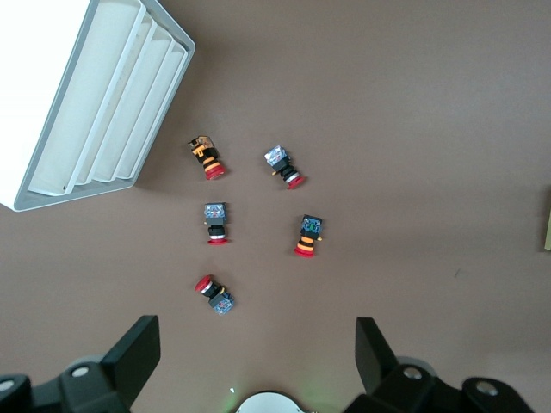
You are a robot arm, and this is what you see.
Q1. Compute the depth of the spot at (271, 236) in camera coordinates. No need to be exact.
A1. Around 65 cm

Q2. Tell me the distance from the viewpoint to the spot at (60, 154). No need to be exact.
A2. Around 40 cm

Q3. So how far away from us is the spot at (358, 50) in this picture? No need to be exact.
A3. Around 59 cm

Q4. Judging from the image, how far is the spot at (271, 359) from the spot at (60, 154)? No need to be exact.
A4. Around 54 cm

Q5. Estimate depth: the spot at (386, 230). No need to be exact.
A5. Around 64 cm

